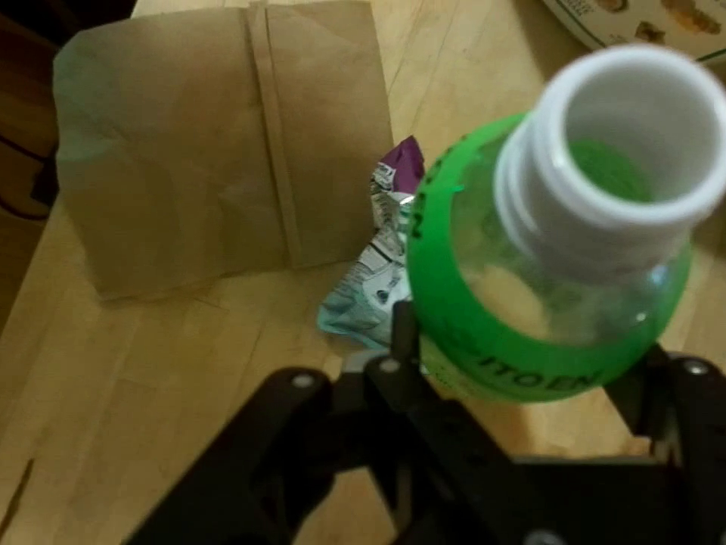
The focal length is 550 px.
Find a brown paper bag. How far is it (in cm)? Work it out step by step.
Pixel: (222, 110)
Edges: (58, 170), (387, 115)
Size in pixels = sqrt((387 - 58)^2 + (170 - 115)^2) = 334 px
True size: about 20.0 cm
Depth = focal length * true size / size in pixels = 550 * 20.0 / 334 = 32.9 cm
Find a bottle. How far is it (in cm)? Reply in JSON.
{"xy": [566, 199], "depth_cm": 7.9}
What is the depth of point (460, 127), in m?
0.388
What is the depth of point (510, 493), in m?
0.077
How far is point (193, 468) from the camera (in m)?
0.091
